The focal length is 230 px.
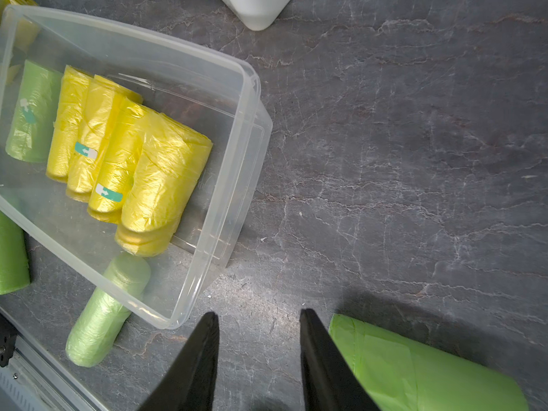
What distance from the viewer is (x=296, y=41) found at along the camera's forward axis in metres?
0.231

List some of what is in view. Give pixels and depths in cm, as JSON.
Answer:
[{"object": "green roll", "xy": [431, 370], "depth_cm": 17.8}, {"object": "box", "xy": [246, 117], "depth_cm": 15.7}]

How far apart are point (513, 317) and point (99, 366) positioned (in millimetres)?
486

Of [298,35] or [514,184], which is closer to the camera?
[514,184]

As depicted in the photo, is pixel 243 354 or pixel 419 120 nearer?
pixel 419 120

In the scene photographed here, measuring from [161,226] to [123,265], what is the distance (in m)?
0.075

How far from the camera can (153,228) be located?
23.4cm

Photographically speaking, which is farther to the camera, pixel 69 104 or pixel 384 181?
pixel 69 104

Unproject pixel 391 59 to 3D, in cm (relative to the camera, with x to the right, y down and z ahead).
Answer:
(10.5, -12.2, 21.0)

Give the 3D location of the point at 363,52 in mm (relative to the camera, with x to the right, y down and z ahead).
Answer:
(83, -132, 216)

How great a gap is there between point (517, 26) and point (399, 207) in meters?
0.154

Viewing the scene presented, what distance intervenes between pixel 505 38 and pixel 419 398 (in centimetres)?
26.3

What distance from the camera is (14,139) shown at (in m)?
0.289

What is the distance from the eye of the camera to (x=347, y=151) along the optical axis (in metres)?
0.224

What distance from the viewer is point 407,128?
210mm

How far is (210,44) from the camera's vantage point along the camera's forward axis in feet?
0.849

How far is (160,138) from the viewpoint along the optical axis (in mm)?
217

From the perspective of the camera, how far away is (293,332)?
0.810 ft
